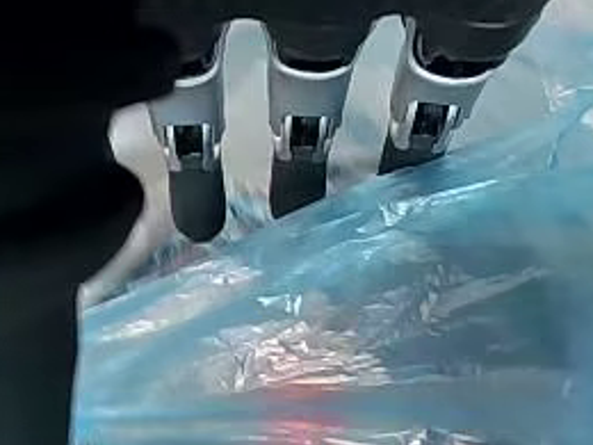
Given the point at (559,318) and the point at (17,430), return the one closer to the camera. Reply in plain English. The point at (17,430), I think.
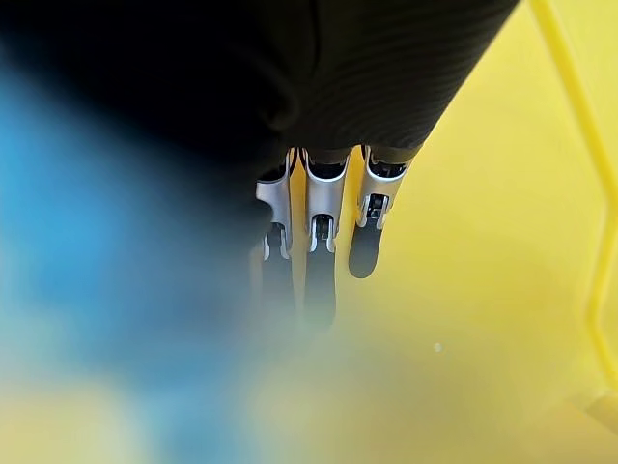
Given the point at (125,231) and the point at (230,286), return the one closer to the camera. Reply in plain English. The point at (125,231), I think.
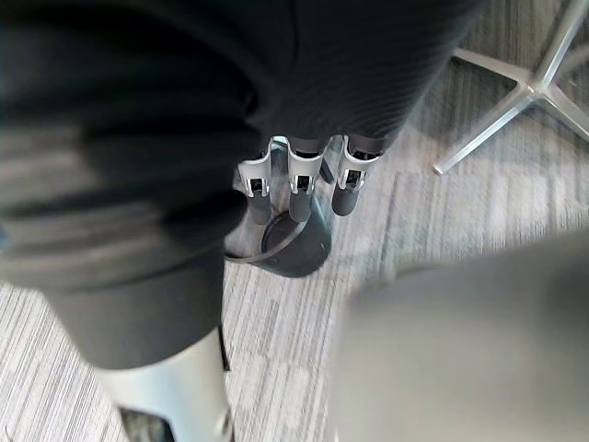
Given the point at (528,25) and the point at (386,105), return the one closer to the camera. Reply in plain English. The point at (386,105), I think.
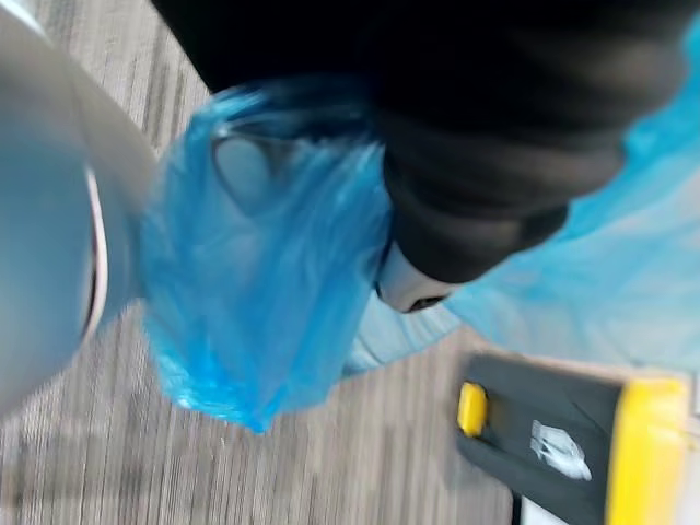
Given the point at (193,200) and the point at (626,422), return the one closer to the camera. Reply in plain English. The point at (193,200), I think.
